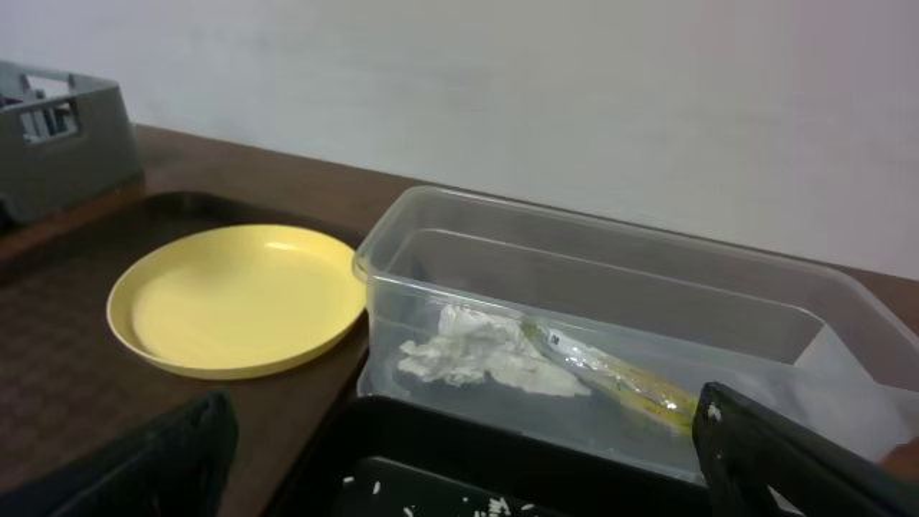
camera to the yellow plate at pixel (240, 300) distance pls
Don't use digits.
thirty-seven centimetres
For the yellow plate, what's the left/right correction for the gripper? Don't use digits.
seventeen centimetres to the left
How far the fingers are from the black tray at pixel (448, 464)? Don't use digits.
eighteen centimetres
